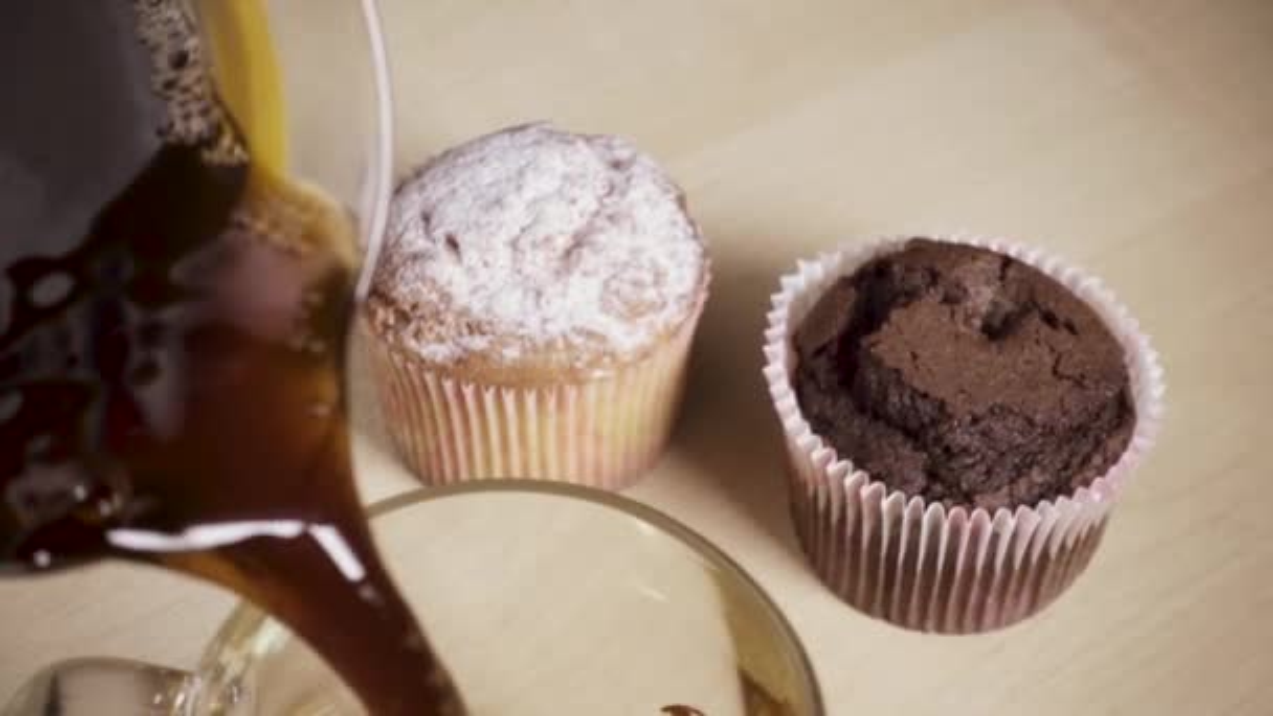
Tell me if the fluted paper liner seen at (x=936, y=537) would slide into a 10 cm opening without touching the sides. yes
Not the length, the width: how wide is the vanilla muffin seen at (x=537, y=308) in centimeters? 6.6 cm
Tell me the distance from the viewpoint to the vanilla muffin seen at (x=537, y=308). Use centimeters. 51.3 cm
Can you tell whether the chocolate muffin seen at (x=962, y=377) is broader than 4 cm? yes
